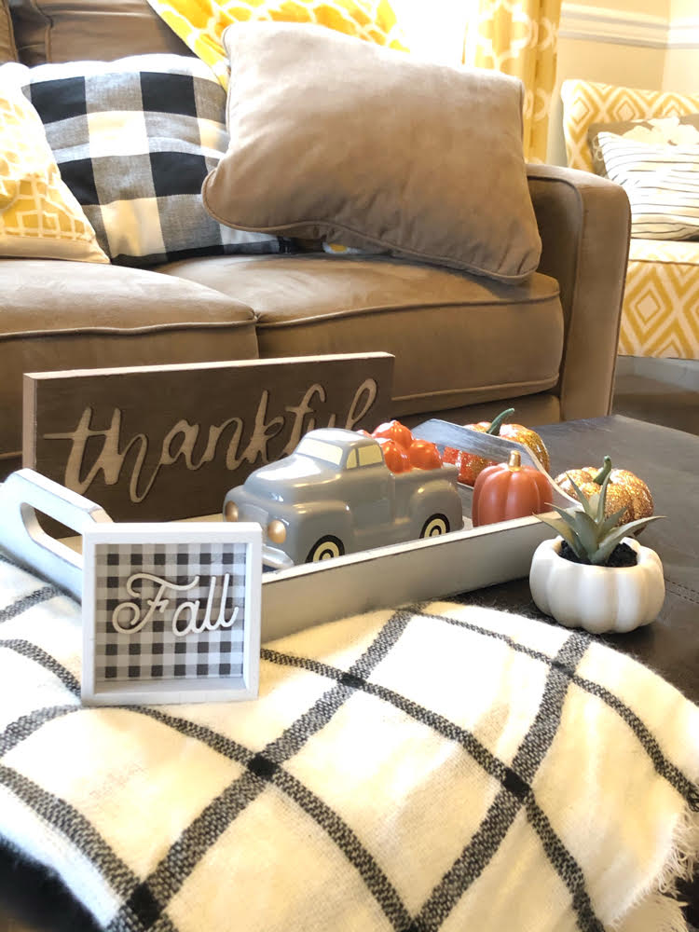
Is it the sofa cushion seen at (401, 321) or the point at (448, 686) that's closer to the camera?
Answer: the point at (448, 686)
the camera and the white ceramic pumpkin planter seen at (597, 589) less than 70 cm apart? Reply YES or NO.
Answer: NO
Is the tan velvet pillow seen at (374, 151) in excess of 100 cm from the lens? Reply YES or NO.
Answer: YES
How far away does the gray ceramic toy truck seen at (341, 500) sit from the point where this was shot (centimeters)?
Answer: ~133 cm
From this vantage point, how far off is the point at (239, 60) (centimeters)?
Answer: ~224 cm
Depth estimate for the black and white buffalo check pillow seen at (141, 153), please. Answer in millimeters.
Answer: ~2199 mm
